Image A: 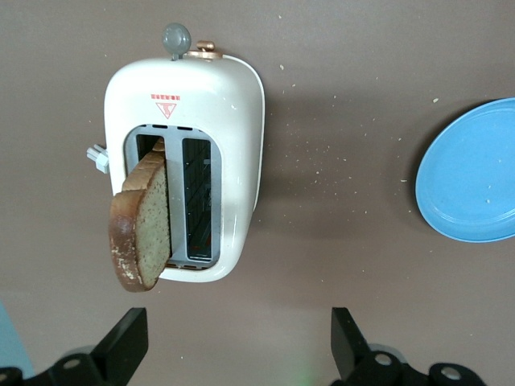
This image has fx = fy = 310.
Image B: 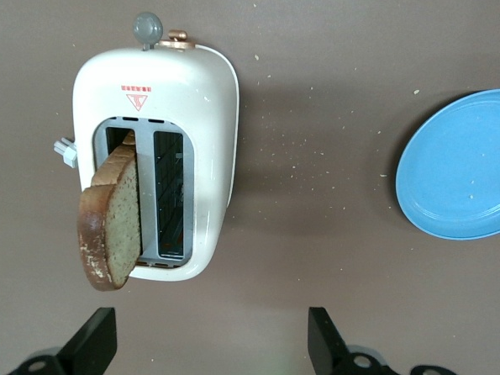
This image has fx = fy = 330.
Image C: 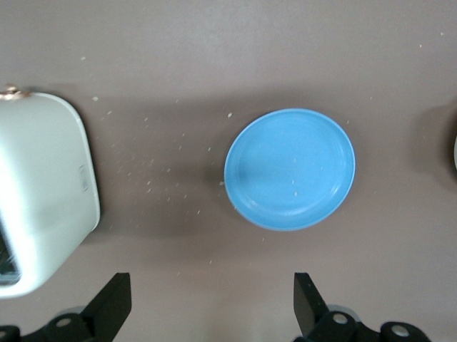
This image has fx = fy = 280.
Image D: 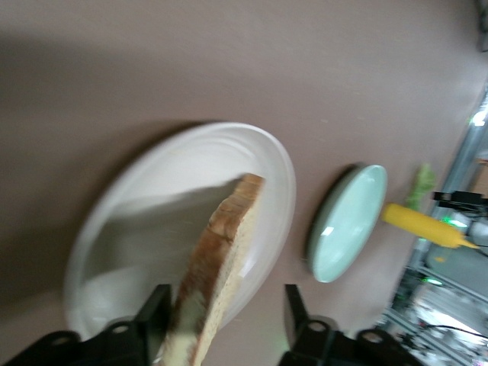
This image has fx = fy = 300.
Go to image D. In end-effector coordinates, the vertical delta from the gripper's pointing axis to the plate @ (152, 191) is 6 cm up.
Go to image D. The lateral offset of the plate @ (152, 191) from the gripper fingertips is 5 cm left.
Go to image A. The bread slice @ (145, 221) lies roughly 12 cm from the fingertips.
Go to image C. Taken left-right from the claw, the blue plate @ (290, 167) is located 10 cm right.
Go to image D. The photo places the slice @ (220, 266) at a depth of 15 cm.
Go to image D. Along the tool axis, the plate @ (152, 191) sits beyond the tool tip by 4 cm.
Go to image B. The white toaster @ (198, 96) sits 16 cm from the gripper's fingertips.
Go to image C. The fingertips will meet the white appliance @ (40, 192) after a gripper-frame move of 20 cm left, 3 cm up and 15 cm forward.
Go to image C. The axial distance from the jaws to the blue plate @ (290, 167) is 28 cm.
